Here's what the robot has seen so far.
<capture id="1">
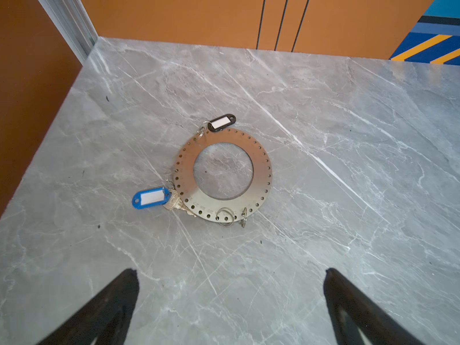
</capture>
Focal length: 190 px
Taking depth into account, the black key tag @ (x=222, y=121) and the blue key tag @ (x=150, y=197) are 152 mm apart.
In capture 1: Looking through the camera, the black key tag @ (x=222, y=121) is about 312 mm away.
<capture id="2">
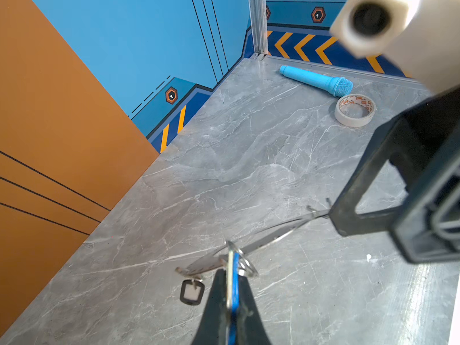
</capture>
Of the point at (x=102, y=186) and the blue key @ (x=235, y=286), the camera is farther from the point at (x=102, y=186).
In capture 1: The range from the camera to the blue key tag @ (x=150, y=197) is 256 mm.
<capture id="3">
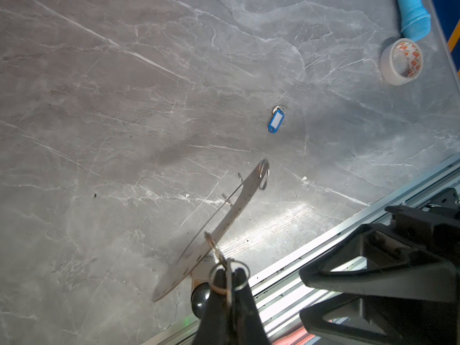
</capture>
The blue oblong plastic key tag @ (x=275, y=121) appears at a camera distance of 400 mm.
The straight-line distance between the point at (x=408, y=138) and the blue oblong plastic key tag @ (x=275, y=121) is 342 mm.
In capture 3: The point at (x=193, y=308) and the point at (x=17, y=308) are 312 mm apart.
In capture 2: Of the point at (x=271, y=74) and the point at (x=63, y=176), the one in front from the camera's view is the point at (x=63, y=176).
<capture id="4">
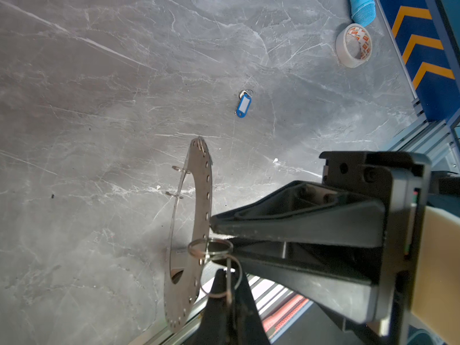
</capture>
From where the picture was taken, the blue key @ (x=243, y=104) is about 403 mm away.
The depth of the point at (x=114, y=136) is 341 mm.
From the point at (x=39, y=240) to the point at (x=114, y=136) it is 192 mm.
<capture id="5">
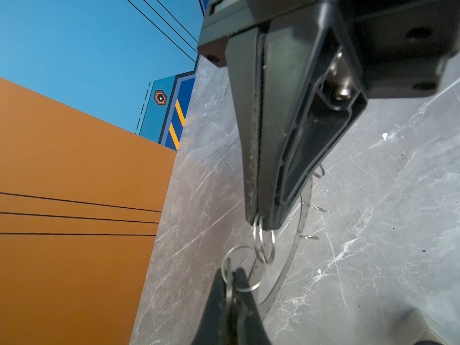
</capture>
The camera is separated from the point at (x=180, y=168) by 653 mm.
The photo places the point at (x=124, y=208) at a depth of 565 mm.
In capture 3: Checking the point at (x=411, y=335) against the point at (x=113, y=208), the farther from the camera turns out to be the point at (x=113, y=208).
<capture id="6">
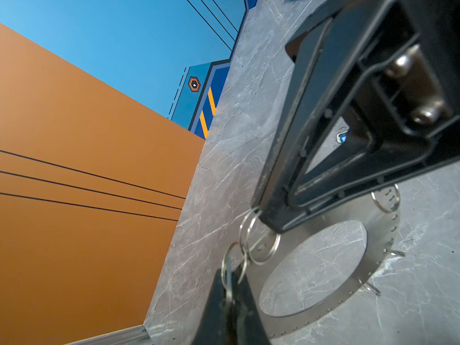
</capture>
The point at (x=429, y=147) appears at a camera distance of 67 mm.
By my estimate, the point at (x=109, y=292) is 544 mm from the camera.
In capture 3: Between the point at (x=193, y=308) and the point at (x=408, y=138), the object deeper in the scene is the point at (x=408, y=138).
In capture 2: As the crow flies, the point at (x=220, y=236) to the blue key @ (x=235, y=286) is 378 mm.
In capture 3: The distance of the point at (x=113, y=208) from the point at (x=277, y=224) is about 318 mm.
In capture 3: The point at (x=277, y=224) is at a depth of 407 mm.
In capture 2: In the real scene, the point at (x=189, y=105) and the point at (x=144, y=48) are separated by 204 mm, point to point.
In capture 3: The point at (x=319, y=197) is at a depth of 423 mm.
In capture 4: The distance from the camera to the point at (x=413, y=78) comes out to 603 mm.
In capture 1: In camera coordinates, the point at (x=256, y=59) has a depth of 380 mm.
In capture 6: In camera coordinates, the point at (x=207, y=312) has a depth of 69 mm.
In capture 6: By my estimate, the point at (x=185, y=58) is 586 mm from the camera.
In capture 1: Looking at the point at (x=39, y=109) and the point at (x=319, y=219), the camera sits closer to the point at (x=319, y=219).
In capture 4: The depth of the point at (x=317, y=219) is 91 mm.
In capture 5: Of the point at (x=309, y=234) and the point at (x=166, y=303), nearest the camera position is the point at (x=309, y=234).
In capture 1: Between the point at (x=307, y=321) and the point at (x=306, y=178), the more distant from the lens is the point at (x=306, y=178).
